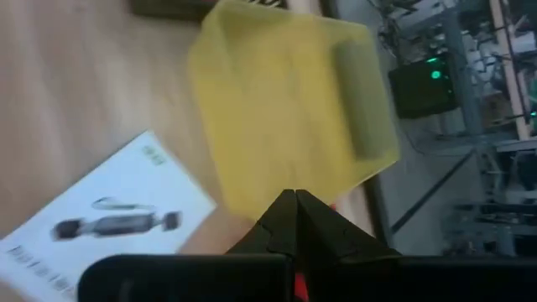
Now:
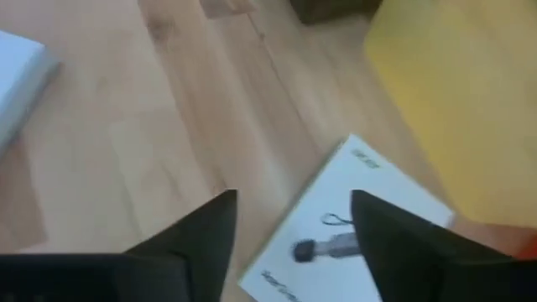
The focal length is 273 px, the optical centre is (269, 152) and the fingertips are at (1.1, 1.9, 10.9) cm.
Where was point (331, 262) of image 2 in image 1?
[93, 239]
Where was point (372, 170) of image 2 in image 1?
[156, 166]
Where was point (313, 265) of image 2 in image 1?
[75, 242]
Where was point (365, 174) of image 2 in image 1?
[148, 168]
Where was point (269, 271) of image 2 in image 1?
[25, 246]
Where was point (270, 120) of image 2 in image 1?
[67, 100]
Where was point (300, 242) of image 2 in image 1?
[65, 222]
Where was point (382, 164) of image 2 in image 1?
[166, 161]
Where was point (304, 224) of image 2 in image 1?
[73, 205]
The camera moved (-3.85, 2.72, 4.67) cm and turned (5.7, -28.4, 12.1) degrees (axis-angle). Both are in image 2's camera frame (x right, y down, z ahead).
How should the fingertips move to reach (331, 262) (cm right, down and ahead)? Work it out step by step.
In image 1: (93, 239)
Lens distortion: small
Corrected for the turn = (93, 239) rotated by (-5.7, 28.4, -12.1) degrees = (265, 273)
Parallax in x = 265 - 331 = -66 px
Pixels from centre = 265 - 269 = -4 px
Depth = (focal length * move right - pixels from centre * move ahead) / parallax = (273 * (-3.85) - (-4) * 4.67) / (-66) = (-1051.05 - (-18.68)) / (-66) = -1032.37 / (-66) = 15.6 cm
Right of the camera = (x - centre x) * depth / focal length = (331 - 269) * 15.6 / 273 = 3.5 cm
Down from the camera = (y - centre y) * depth / focal length = (262 - 152) * 15.6 / 273 = 6.3 cm
Offset = (right, down, depth) - fingertips = (3.5, 6.3, 15.6) - (1.1, 1.9, 10.9) = (2.4, 4.4, 4.7) cm
Between the fingers? no
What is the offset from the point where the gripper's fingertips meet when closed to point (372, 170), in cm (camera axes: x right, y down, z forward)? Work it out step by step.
In image 1: (156, 166)
Lens distortion: small
Corrected for the turn = (156, 166) rotated by (-5.7, 28.4, -12.1) degrees = (304, 200)
Parallax in x = 304 - 372 = -68 px
Pixels from centre = 304 - 269 = 35 px
Depth = (focal length * move right - pixels from centre * move ahead) / parallax = (273 * (-3.85) - 35 * 4.67) / (-68) = (-1051.05 - 163.45) / (-68) = -1214.5 / (-68) = 17.9 cm
Right of the camera = (x - centre x) * depth / focal length = (372 - 269) * 17.9 / 273 = 6.8 cm
Down from the camera = (y - centre y) * depth / focal length = (170 - 152) * 17.9 / 273 = 1.2 cm
Offset = (right, down, depth) - fingertips = (6.8, 1.2, 17.9) - (1.1, 1.9, 10.9) = (5.7, -0.7, 7.0) cm
Between the fingers? no
